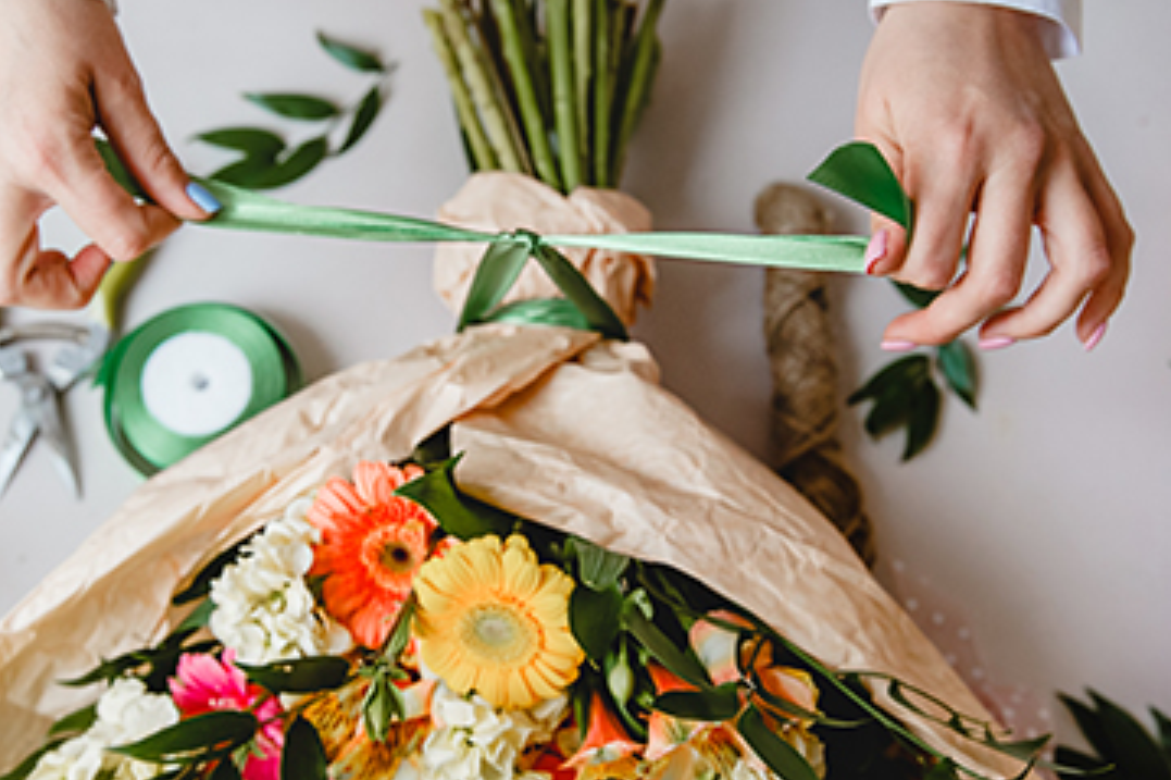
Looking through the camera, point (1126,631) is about 53.6cm away.
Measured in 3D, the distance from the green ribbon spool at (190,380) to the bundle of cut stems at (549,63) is 21.7cm.
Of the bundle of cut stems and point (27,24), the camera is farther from the bundle of cut stems.
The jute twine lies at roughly 54.7cm from the camera.
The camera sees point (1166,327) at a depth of 57.3cm.
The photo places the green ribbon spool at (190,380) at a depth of 55.8cm.
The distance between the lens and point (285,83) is 61.8cm.
